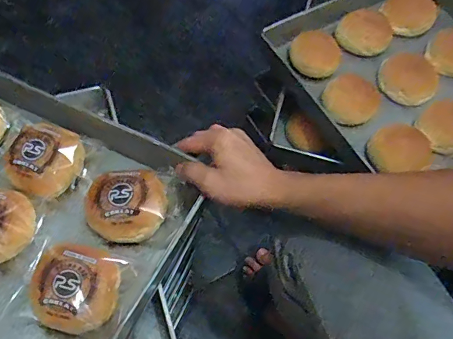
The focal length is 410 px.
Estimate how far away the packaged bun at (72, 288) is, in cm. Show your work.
Edge pixels: (87, 245), (62, 333)
Real span ~ 10.1 cm
Apparent span = sqrt((87 - 62)**2 + (333 - 245)**2) = 91 px
Depth = focal length * real span / apparent span = 410 * 10.1 / 91 = 45.5 cm
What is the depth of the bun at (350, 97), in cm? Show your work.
Edge pixels: (321, 99), (381, 99)
Real span ~ 11.2 cm
Apparent span = 381 - 321 = 60 px
Depth = focal length * real span / apparent span = 410 * 11.2 / 60 = 76.5 cm
